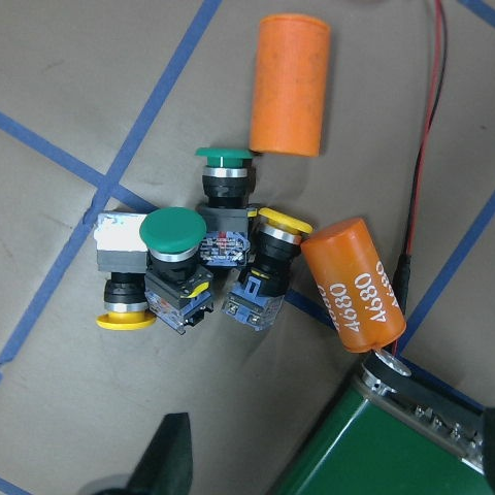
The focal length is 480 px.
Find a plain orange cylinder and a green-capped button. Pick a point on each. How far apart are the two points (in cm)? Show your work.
Plain orange cylinder: pixel (294, 40), depth ≈ 28.2 cm
Green-capped button: pixel (170, 231), depth ≈ 27.7 cm
Gap in the image plane ≈ 13.4 cm
Depth gap = 28.2 − 27.7 = 0.5 cm
Distance = √(gap in the image plane² + depth gap²) = √(13.4² + 0.5²) = 13.4 cm
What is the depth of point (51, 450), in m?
0.357
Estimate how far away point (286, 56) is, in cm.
28.4
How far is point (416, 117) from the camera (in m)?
0.335
